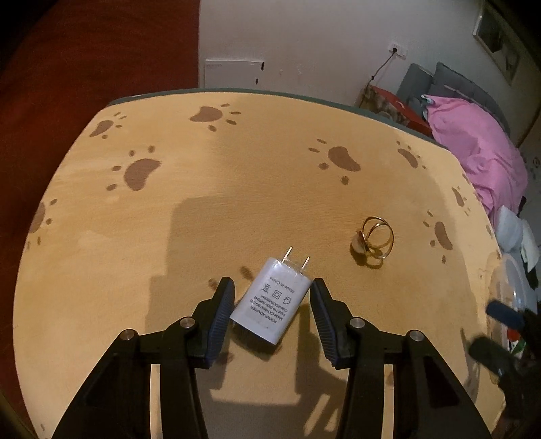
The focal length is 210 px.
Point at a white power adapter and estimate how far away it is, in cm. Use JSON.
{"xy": [272, 305], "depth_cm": 10.7}
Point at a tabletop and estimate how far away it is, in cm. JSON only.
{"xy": [237, 175], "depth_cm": 18.5}
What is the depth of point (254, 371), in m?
0.11
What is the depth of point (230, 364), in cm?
11.4
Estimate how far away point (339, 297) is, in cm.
14.7
